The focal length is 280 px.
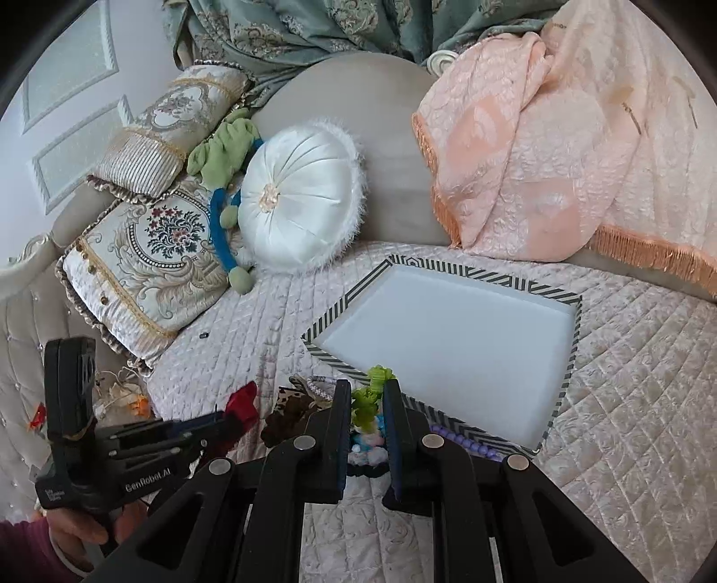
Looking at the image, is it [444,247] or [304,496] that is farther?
[444,247]

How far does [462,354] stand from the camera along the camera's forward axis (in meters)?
0.322

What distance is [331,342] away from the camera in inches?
16.20

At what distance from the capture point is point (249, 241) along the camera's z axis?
0.651 metres

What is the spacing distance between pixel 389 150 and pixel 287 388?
19.75 inches

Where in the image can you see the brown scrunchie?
[291,411]

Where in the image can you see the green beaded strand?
(370, 395)

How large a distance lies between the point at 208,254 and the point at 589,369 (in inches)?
32.56

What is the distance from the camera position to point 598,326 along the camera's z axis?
0.275m

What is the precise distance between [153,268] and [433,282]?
0.673 meters

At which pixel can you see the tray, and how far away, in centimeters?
[563, 298], 30.0 centimeters

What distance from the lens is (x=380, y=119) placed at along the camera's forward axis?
1.581ft

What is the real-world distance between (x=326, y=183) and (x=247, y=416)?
1.531ft

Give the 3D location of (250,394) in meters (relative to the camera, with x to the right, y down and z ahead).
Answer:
(-0.094, 0.065, 0.218)

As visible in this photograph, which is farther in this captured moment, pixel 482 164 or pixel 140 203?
pixel 140 203

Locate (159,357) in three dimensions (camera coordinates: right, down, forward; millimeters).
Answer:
(-520, 100, 575)

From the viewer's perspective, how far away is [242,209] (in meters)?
0.654

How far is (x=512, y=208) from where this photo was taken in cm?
40.1

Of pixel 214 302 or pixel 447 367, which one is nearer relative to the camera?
pixel 447 367

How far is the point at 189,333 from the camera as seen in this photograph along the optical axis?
0.593m
